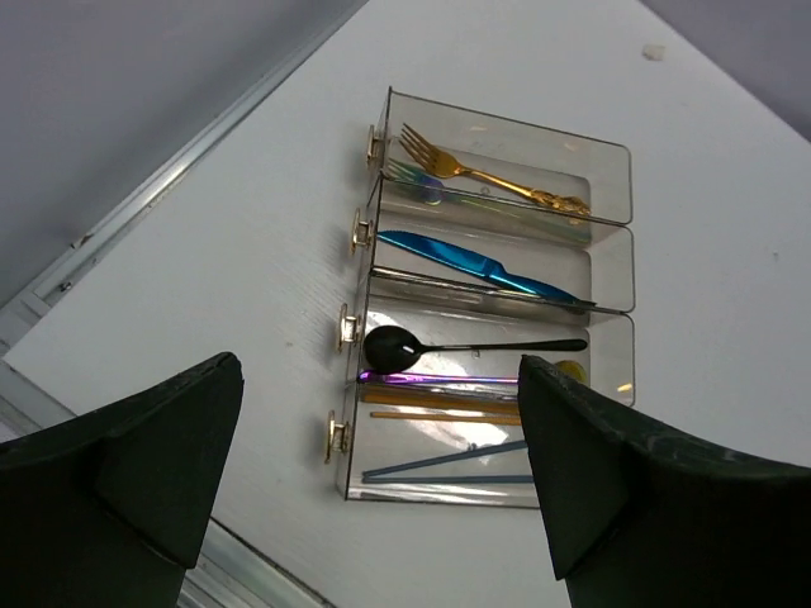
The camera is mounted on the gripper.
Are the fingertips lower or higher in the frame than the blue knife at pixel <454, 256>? Lower.
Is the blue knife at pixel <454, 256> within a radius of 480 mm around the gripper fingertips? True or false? True.
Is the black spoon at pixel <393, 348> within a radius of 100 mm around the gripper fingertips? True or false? False.
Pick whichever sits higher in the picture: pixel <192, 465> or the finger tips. The finger tips.
